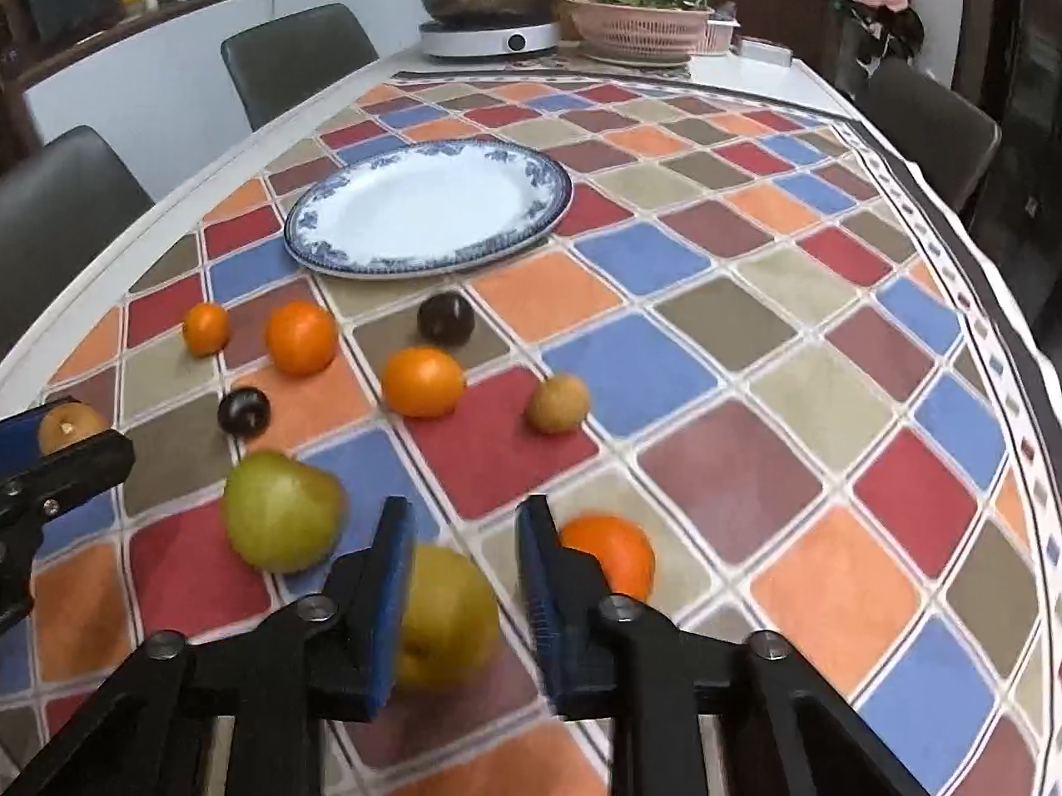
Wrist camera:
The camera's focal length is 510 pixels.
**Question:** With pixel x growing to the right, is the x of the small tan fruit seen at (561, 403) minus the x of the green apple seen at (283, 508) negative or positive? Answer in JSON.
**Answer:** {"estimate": "positive"}

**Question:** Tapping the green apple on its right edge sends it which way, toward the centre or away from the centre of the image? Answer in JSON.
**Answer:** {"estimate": "away from the centre"}

